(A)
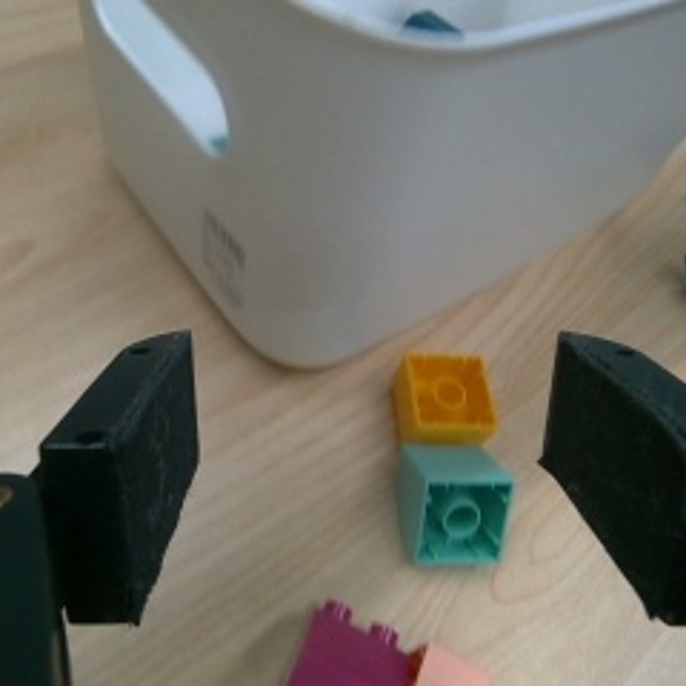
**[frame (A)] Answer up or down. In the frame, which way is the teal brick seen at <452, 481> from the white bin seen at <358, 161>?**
down

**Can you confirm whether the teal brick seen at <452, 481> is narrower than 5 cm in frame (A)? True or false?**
true

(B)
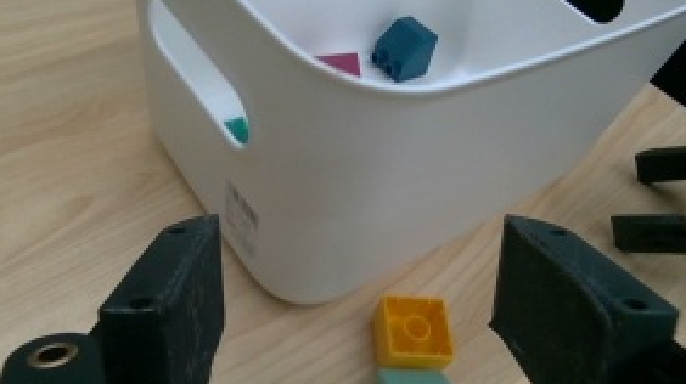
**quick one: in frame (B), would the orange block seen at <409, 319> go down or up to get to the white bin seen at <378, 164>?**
up

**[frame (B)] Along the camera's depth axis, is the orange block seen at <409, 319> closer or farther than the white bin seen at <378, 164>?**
farther

